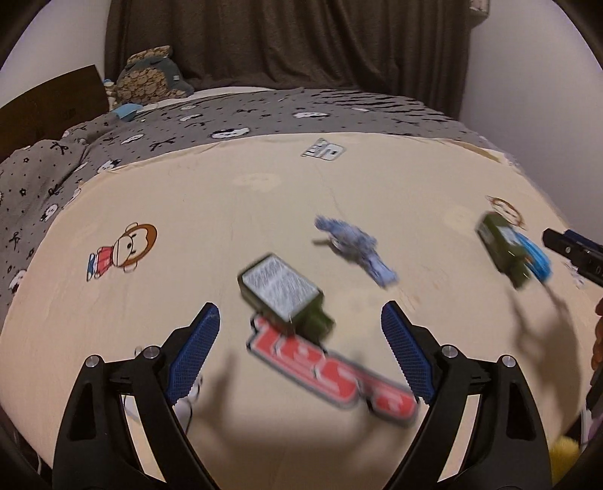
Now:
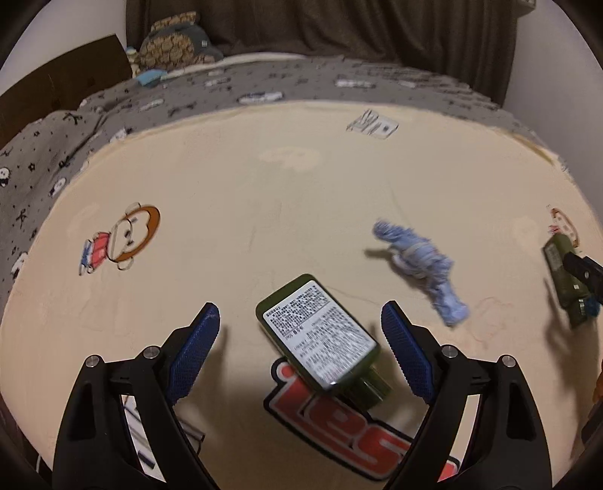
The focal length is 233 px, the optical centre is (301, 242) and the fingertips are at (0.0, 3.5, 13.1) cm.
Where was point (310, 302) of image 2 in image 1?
[273, 268]
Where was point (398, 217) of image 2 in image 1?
[339, 216]
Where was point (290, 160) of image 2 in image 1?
[256, 183]
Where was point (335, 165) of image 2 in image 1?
[292, 185]
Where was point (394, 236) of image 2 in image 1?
[330, 226]
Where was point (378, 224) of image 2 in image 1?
[317, 218]
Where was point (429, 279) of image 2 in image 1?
[360, 253]
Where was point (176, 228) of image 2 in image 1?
[170, 238]
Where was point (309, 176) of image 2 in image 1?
[272, 194]
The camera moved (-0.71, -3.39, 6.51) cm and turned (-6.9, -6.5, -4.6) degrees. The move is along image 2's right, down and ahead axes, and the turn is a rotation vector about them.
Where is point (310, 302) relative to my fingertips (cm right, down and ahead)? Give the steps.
Same point in image 1: (273, 268)
Lens distortion: small
Corrected for the turn = (273, 268) rotated by (6.9, 6.5, 4.6) degrees = (299, 239)
Shift in y = 239 - 302 = -63 px
Pixels from centre = 239 - 242 = -3 px
Depth = (focal length * move down - pixels from centre * move ahead) / shift = (233 * (-3.39) - (-3) * 6.51) / (-63) = (-789.87 - (-19.53)) / (-63) = -770.34 / (-63) = 12.2 cm
Right of the camera = (x - centre x) * depth / focal length = (310 - 301) * 12.2 / 233 = 0.5 cm
Down from the camera = (y - centre y) * depth / focal length = (302 - 242) * 12.2 / 233 = 3.1 cm
From the fingertips = (right, down, depth) - fingertips = (0.5, 3.1, 12.2) - (0.0, 3.5, 13.1) = (0.5, -0.4, -0.9) cm
Between the fingers? yes
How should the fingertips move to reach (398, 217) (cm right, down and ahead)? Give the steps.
Same point in image 1: (339, 216)
Lens distortion: too large to triangulate
Depth ~ 18.9 cm
Right of the camera ~ 8.4 cm
Down from the camera ~ -2.2 cm
From the fingertips = (right, down, depth) - fingertips = (8.4, -2.2, 18.9) - (0.0, 3.5, 13.1) = (8.4, -5.7, 5.8) cm
Between the fingers? no
